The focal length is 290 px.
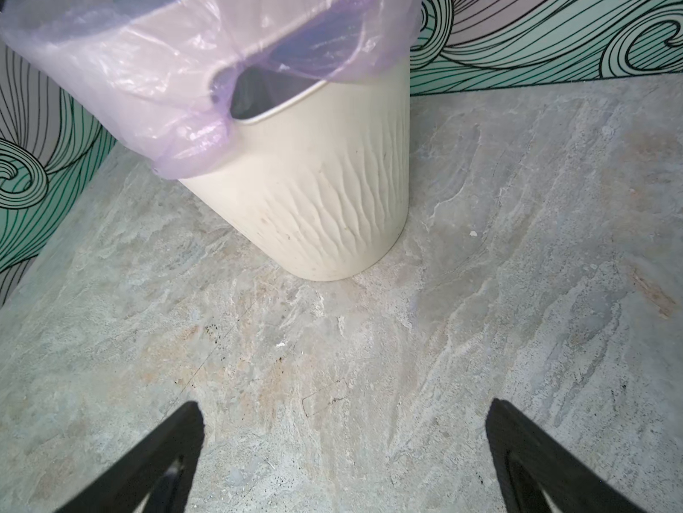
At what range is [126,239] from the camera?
0.527 m

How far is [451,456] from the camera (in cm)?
26.9

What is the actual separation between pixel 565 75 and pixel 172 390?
0.707 meters

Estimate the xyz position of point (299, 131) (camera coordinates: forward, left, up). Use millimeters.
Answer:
(170, 24, 69)

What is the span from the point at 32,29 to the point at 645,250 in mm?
496

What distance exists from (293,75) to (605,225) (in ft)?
1.207

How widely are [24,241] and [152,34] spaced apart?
75.4cm

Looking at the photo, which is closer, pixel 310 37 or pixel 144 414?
pixel 310 37

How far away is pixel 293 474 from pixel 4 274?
0.699 m

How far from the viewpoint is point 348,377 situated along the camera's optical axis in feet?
1.061

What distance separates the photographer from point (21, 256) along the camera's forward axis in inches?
23.41

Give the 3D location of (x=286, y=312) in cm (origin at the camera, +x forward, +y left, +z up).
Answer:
(37.9, 7.1, -6.8)

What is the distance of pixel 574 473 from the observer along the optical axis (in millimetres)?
65

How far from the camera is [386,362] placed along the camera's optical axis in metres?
0.320

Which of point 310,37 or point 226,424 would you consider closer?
point 310,37

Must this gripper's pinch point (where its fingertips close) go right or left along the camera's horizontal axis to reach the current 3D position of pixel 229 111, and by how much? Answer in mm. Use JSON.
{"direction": "left", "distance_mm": 56}

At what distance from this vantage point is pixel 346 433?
301 millimetres

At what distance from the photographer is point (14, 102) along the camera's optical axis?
566 mm

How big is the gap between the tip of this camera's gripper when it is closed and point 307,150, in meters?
0.143

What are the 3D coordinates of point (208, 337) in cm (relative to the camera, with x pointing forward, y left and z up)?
(39.4, 18.0, -10.2)

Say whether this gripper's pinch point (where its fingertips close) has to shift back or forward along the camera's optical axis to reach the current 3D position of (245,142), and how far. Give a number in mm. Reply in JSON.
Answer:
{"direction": "forward", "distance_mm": 69}

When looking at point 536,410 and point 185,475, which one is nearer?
point 185,475

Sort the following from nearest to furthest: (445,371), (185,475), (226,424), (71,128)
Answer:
(185,475) < (445,371) < (226,424) < (71,128)

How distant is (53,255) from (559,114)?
0.900m

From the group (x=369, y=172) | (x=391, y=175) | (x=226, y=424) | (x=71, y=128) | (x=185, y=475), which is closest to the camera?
(x=185, y=475)

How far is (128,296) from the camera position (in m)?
0.466

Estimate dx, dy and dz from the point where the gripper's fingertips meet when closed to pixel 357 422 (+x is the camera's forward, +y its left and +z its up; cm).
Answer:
(20.7, -1.8, -11.2)
